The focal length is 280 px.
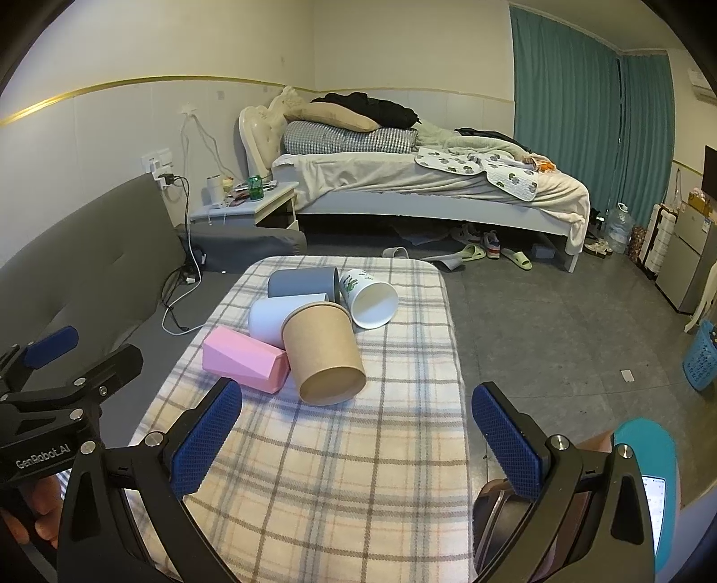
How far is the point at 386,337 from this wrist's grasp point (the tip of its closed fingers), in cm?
25.8

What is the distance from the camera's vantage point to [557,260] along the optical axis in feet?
5.197

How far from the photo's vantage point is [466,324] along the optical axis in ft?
3.767

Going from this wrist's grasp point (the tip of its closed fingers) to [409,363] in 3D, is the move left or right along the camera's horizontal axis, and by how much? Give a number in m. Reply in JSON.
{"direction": "right", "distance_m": 0.064}

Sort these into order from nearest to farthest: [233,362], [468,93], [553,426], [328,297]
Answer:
1. [233,362]
2. [328,297]
3. [553,426]
4. [468,93]

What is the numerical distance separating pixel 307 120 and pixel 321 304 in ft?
5.899

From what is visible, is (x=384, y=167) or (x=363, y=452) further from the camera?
(x=384, y=167)

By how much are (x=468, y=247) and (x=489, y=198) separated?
1.212ft

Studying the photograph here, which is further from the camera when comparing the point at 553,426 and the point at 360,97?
the point at 360,97

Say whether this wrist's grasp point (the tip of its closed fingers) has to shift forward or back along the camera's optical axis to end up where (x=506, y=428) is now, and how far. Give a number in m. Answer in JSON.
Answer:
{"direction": "back", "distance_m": 0.054}

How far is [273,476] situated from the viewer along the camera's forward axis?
0.745ft

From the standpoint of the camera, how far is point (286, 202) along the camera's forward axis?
147.1 cm

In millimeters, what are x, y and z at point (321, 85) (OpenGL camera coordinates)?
(-398, 2324, -2302)

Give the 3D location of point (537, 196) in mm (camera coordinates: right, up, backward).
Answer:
(1013, 591, -1241)

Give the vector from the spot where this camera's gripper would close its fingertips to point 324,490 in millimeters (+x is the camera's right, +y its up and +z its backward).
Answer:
(-33, -143, -87)

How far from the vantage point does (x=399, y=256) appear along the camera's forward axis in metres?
1.592

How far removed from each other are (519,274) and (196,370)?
1.652m

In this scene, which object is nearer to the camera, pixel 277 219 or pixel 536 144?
pixel 277 219

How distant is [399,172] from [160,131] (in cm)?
124.1

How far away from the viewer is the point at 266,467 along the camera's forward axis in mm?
234

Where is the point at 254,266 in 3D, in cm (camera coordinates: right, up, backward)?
(-22.3, 7.5, -56.8)

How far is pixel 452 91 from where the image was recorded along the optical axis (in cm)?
211.7

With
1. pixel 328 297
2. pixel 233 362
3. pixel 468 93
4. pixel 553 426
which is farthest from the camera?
pixel 468 93

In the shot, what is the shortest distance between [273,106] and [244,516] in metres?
2.138

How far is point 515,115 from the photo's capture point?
83.33 inches

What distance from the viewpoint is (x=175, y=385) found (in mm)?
313

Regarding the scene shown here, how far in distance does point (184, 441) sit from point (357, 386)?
232mm
